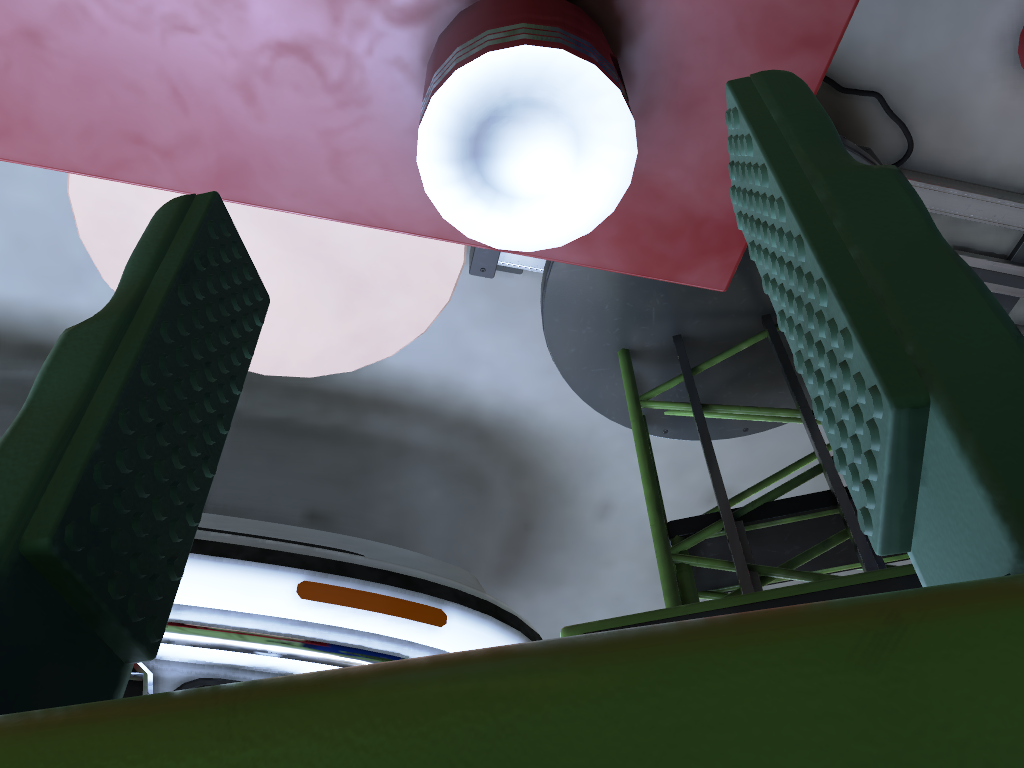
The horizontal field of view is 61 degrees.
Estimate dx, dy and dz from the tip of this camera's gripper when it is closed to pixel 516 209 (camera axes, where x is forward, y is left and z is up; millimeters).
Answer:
(206, -7, 37)

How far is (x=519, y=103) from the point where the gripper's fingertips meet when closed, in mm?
195

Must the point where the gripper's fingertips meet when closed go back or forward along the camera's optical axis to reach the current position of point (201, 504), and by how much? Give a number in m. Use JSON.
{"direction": "back", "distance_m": 0.028}

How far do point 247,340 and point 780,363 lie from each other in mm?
1029

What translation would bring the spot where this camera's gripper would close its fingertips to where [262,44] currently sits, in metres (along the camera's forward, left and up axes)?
(0.225, 0.099, 0.110)

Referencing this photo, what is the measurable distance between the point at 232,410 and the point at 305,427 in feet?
5.065

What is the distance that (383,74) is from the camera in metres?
0.377

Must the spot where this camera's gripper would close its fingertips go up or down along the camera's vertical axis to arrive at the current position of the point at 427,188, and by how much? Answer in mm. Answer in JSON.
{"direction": "up", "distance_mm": 44}

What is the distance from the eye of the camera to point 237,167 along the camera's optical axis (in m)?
0.403

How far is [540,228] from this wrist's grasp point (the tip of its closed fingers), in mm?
214

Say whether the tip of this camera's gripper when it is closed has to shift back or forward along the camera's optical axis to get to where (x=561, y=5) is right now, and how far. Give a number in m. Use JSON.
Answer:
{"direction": "forward", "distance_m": 0.207}

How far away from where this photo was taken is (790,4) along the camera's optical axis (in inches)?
14.26

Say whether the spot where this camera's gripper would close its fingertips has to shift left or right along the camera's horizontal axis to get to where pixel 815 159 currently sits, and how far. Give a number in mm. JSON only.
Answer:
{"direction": "right", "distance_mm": 42}

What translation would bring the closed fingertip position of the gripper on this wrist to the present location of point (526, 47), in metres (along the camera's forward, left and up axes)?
(0.164, -0.010, 0.085)

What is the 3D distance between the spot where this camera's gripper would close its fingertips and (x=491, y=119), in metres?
0.196

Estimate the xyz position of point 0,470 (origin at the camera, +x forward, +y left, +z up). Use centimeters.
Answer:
(9.3, 5.4, -0.9)

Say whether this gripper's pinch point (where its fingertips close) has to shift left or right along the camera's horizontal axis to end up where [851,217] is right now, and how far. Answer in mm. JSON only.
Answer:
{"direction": "right", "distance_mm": 42}

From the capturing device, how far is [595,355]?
3.958 feet

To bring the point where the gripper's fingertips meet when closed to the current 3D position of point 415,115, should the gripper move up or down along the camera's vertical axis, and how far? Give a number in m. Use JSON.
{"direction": "up", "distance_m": 0.087}

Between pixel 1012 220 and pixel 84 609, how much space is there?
59.44 inches
